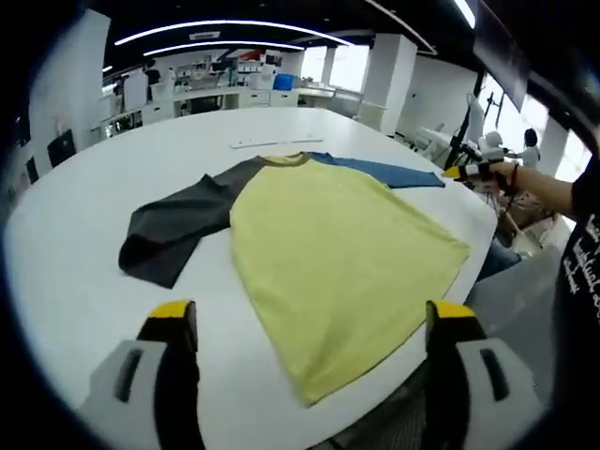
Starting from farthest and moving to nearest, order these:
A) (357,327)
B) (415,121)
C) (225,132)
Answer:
1. (415,121)
2. (225,132)
3. (357,327)

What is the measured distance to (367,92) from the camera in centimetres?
378.4

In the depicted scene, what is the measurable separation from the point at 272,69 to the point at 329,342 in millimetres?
2757

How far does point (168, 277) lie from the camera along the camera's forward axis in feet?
0.607

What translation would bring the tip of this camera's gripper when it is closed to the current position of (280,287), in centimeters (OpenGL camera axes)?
(-2.8, -2.4, -8.5)

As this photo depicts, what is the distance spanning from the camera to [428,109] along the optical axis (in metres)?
3.703

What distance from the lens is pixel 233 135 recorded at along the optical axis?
0.558 meters

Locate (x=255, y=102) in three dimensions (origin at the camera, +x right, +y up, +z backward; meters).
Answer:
(-0.645, 1.422, -2.034)

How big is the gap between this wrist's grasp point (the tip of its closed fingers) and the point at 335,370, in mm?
97

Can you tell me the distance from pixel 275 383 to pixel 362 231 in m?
0.242

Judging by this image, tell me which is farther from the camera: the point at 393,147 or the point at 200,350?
the point at 393,147

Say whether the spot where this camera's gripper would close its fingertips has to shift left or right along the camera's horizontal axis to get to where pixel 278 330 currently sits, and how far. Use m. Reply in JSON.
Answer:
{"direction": "left", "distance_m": 0.027}

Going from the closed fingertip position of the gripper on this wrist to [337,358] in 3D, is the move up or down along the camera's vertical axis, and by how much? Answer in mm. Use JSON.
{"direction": "down", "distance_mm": 82}

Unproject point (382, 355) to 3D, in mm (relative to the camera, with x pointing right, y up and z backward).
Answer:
(76, -140, -158)

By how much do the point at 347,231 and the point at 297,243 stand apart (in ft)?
0.266

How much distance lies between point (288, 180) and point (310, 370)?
318 millimetres

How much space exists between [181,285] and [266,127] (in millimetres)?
623

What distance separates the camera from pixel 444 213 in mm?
396

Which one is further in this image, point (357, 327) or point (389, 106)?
point (389, 106)

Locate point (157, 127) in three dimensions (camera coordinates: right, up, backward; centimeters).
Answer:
(-69.9, 43.1, -64.0)

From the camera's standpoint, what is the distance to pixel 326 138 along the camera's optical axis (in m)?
0.643

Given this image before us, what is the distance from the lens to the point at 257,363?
14.2 cm

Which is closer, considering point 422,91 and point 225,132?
point 225,132

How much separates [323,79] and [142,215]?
6821mm

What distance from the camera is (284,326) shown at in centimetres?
17.5

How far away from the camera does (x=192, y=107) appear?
7.702ft

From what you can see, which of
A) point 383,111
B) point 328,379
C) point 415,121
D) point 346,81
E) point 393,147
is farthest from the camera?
point 346,81
